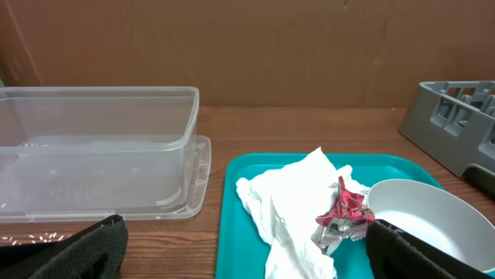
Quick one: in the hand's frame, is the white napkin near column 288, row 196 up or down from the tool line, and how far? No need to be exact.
down: 0.13 m
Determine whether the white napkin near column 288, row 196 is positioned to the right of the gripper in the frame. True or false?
true
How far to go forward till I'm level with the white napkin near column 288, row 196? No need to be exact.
0.18 m
